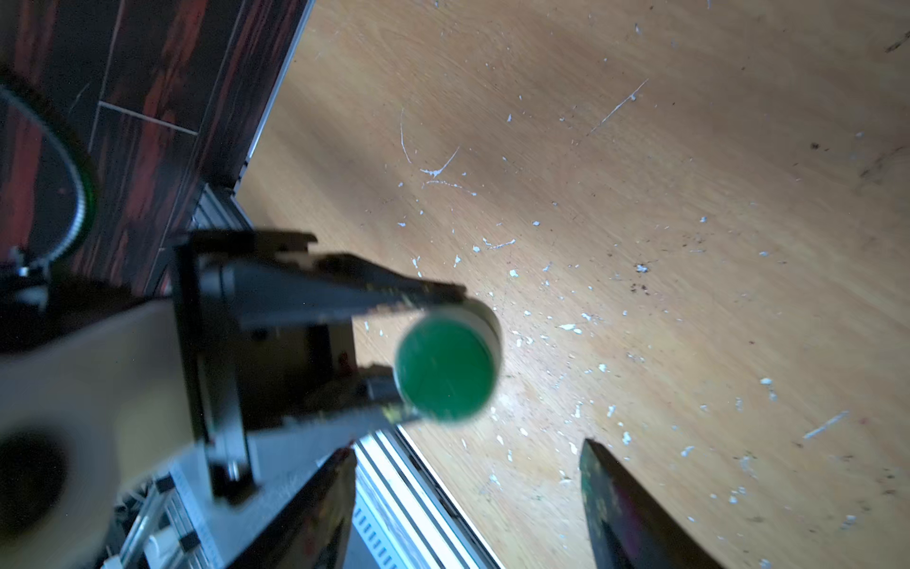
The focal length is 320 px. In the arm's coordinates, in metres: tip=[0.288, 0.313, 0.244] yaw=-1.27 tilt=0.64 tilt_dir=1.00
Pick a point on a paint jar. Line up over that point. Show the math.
Paint jar: at (450, 348)
Going straight down, the gripper lands at: (567, 341)
Error right in the image ~ -0.001 m
Error up in the image ~ 0.034 m (as if seen from straight overhead; perspective puts the point's pixel below the landing spot)
Image right, in the arm's axes = (cos(yaw), sin(yaw)) = (cos(-1.27), sin(-1.27)) = (0.296, -0.955)
Image up, in the arm's axes = (-sin(yaw), cos(yaw)) = (0.955, 0.296)
Move = error right * image right + error up * image up = -0.001 * (0.296, -0.955) + 0.034 * (0.955, 0.296) = (0.032, 0.011) m
Goal = tip + move = (0.288, 0.313) + (0.032, 0.011) = (0.320, 0.324) m
Distance to move = sqrt(0.032**2 + 0.011**2) = 0.034 m
Lined up before the move (within 0.02 m)? 0.034 >= 0.02, so no
